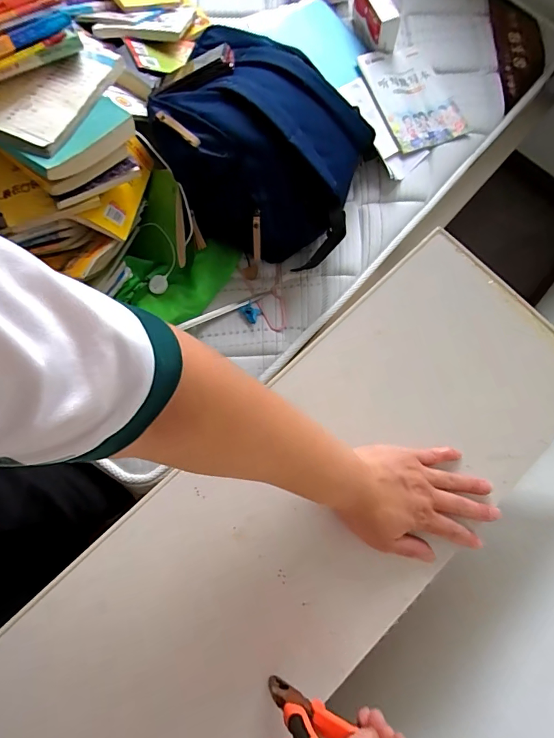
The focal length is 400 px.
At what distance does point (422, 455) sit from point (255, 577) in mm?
209

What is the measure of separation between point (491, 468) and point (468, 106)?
91.2 cm

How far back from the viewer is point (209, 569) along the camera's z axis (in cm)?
39.8

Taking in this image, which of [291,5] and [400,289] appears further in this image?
[291,5]

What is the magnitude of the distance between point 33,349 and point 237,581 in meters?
0.334

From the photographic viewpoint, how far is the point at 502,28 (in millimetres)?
1000

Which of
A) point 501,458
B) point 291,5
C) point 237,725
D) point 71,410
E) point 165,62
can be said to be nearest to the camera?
point 71,410

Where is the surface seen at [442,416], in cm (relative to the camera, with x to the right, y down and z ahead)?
(18.9, 5.5, 45.6)

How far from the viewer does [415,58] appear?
38.43 inches

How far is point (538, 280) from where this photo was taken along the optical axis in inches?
48.61

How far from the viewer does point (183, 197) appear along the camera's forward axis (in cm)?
72.4

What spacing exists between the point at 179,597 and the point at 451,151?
1.023 metres

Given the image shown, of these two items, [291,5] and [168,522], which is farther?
[291,5]

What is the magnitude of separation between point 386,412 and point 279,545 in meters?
0.185

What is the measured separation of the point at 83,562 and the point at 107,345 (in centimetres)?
32.3

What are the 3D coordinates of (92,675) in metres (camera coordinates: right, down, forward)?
(-0.179, 0.297, 0.386)

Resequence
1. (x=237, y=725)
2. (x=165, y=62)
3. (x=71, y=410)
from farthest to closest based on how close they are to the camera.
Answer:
(x=165, y=62)
(x=237, y=725)
(x=71, y=410)

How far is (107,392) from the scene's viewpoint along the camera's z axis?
0.175 m

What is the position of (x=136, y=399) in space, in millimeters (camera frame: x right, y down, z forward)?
(-67, 15, 191)

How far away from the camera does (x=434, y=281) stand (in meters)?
0.476

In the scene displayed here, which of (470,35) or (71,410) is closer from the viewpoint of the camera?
(71,410)

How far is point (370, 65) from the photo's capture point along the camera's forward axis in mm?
939

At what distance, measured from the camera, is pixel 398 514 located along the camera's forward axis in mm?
376
